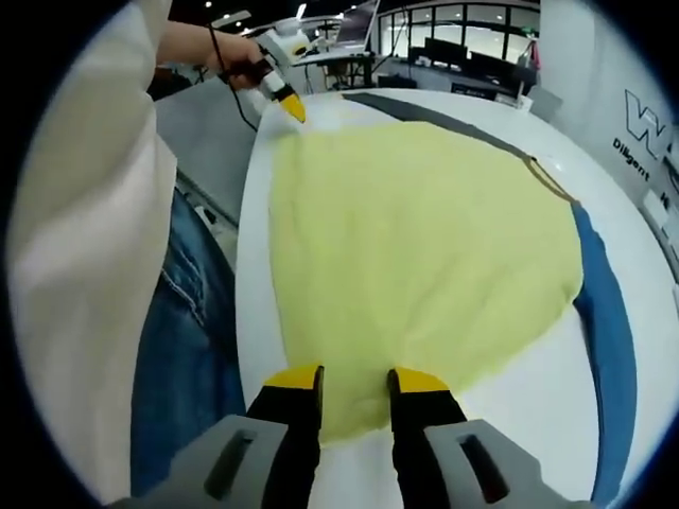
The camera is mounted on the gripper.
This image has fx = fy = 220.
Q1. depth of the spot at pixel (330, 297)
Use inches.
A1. 5.8 inches

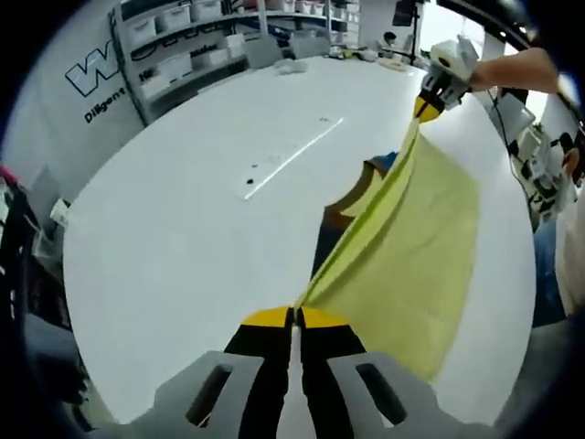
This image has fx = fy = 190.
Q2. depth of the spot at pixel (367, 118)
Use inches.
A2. 15.1 inches

